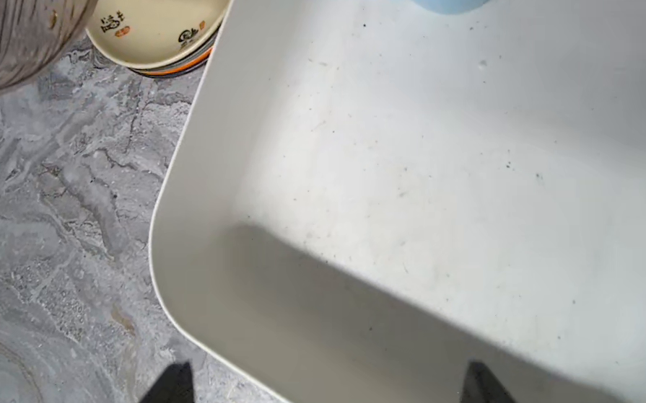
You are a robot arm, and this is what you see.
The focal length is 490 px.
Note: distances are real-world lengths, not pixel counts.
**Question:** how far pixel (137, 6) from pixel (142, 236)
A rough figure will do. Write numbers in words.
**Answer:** Sixteen centimetres.

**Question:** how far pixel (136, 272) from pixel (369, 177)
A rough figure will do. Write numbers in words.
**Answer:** Nineteen centimetres.

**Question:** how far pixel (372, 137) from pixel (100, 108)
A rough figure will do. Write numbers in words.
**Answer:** Twenty-four centimetres.

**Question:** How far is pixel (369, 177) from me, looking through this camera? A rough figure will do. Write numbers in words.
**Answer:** Thirty centimetres.

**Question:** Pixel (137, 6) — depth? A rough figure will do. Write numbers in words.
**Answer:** Thirty-six centimetres.

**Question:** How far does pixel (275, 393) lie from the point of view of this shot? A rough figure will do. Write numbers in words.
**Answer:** Twenty-three centimetres.

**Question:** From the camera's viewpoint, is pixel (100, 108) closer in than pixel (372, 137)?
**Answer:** Nope.

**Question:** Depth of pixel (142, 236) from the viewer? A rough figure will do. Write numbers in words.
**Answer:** Thirty-seven centimetres.

